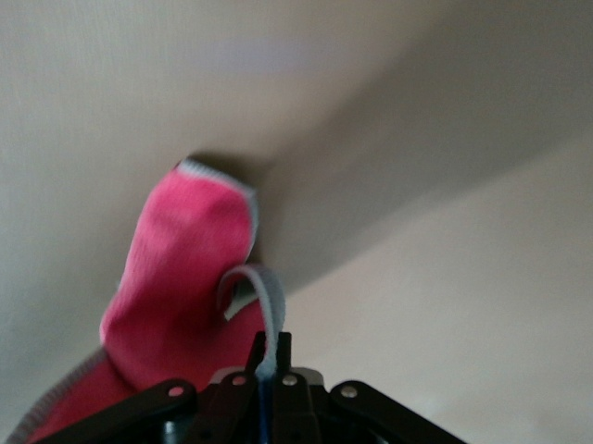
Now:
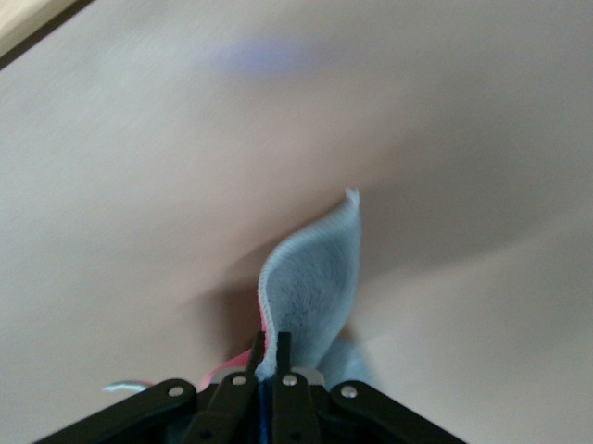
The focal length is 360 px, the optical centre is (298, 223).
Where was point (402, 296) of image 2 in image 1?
[331, 175]
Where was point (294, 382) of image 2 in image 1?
on the gripper
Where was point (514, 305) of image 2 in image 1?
[470, 167]
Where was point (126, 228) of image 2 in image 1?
[8, 148]
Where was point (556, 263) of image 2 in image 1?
[517, 106]
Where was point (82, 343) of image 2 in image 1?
[36, 265]
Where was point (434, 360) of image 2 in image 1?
[388, 239]
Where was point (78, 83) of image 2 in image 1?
out of view
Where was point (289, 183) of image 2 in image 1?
[150, 62]
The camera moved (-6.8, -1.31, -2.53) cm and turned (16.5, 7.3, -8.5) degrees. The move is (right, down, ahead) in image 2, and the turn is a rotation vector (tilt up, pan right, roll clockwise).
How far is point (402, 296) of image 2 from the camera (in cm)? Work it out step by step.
Match in image 1: (331, 175)
Lens distortion: small
Corrected for the turn = (331, 175) rotated by (-16.5, -7.3, 8.5) degrees = (284, 281)
Shift in x = 284 − 402 = -118 px
Pixels from centre = 284 − 298 = -14 px
Depth = (focal length × move right − pixels from centre × move ahead) / shift = (360 × (-6.8) − (-14) × (-2.53)) / (-118) = (-2448 − 35.42) / (-118) = -2483.42 / (-118) = 21.0 cm
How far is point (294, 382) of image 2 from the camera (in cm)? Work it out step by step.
Match in image 1: it moves with the camera, so can't triangulate
Depth ≈ 11.6 cm
